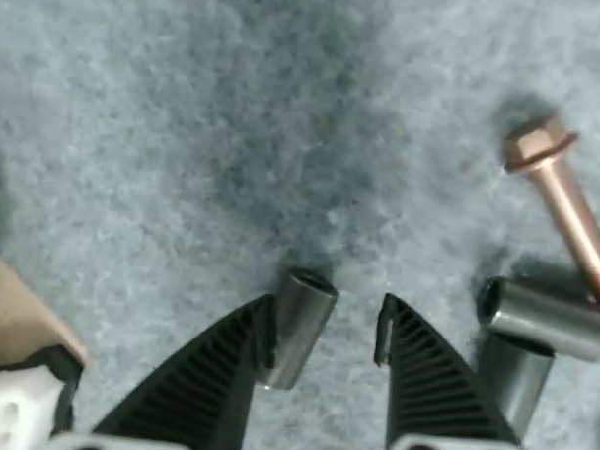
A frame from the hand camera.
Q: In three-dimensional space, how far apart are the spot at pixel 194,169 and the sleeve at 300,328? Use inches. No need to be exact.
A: 2 in
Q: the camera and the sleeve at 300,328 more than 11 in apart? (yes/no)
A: no
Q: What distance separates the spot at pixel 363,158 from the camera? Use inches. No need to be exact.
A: The camera is 5 in from the spot at pixel 363,158.
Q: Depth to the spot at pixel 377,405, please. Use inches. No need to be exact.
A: It's roughly 6 in from the lens.
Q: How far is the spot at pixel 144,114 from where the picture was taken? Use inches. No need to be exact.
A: It's roughly 6 in from the lens.
